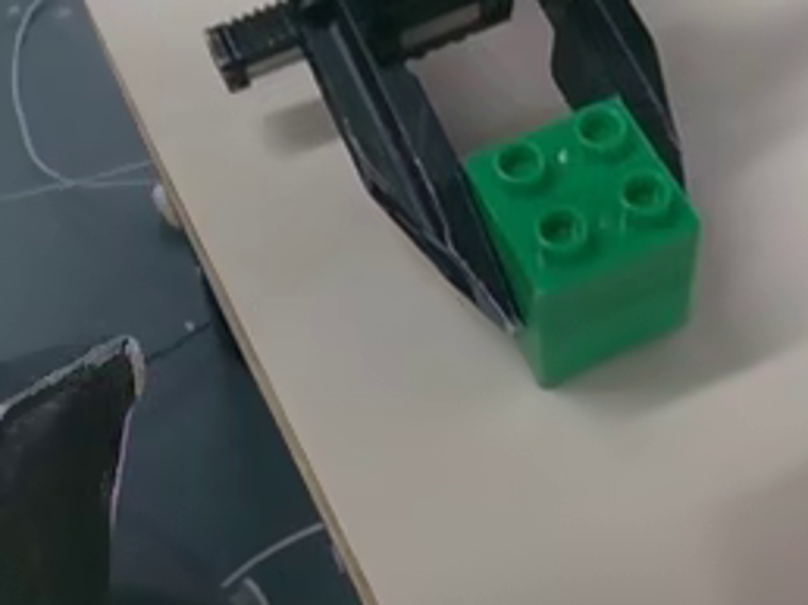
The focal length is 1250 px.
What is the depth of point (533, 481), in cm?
22.2
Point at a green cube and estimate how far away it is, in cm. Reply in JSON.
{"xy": [590, 214], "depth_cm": 21.0}
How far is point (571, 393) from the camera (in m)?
0.23
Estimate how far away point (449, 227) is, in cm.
21.6
